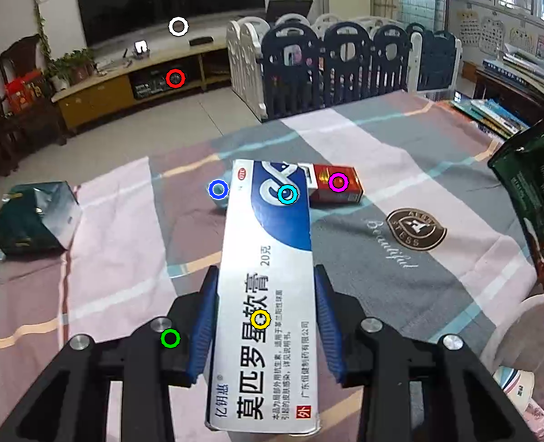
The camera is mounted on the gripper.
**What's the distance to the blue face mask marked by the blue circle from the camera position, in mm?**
342 mm

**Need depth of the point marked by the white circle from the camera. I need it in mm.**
1886 mm

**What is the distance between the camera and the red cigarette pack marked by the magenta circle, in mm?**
357 mm

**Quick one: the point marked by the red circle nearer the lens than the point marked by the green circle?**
no

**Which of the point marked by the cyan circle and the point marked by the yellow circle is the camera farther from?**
the point marked by the cyan circle

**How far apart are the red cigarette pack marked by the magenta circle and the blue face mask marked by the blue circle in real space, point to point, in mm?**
155 mm

